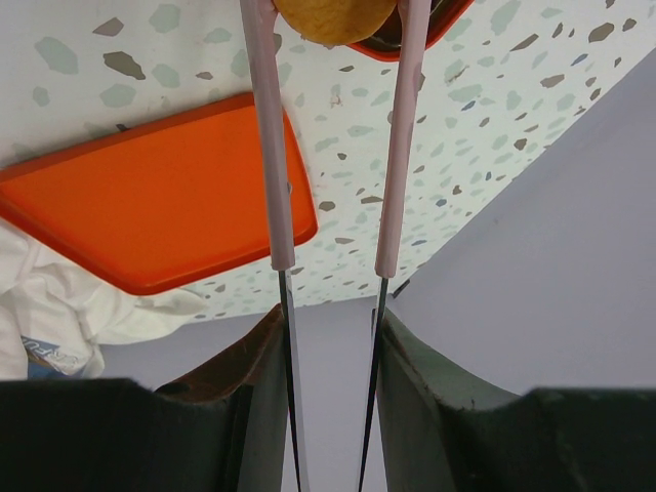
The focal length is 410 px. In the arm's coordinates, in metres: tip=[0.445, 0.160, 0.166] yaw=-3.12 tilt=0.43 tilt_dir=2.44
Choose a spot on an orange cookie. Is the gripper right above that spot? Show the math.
Orange cookie: at (331, 23)
Where the gripper would land: (240, 40)
Offset right in the image ~ 0.024 m
Offset up in the image ~ 0.055 m
Image right, in the arm's axes = (cos(yaw), sin(yaw)) = (cos(-3.12), sin(-3.12)) = (-1.000, -0.022)
Image up, in the arm's axes = (-sin(yaw), cos(yaw)) = (0.022, -1.000)
Move = offset right * image right + offset up * image up = 0.024 * (-1.000, -0.022) + 0.055 * (0.022, -1.000) = (-0.023, -0.056) m
Goal = tip + move = (0.445, 0.160) + (-0.023, -0.056) = (0.422, 0.104) m
Length of the move = sqrt((-0.023)**2 + (-0.056)**2) = 0.061 m
Lined up (within 0.02 m)? 0.061 >= 0.02, so no
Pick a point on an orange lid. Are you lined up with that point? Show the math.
Orange lid: at (156, 205)
Where the gripper would land: (240, 40)
Offset right in the image ~ -0.089 m
Offset up in the image ~ -0.112 m
Image right, in the arm's axes = (cos(yaw), sin(yaw)) = (cos(-3.12), sin(-3.12)) = (-1.000, -0.022)
Image up, in the arm's axes = (-sin(yaw), cos(yaw)) = (0.022, -1.000)
Move = offset right * image right + offset up * image up = -0.089 * (-1.000, -0.022) + (-0.112) * (0.022, -1.000) = (0.087, 0.114) m
Goal = tip + move = (0.445, 0.160) + (0.087, 0.114) = (0.532, 0.274) m
Length of the move = sqrt(0.087**2 + 0.114**2) = 0.143 m
Lined up (within 0.02 m)? 0.143 >= 0.02, so no
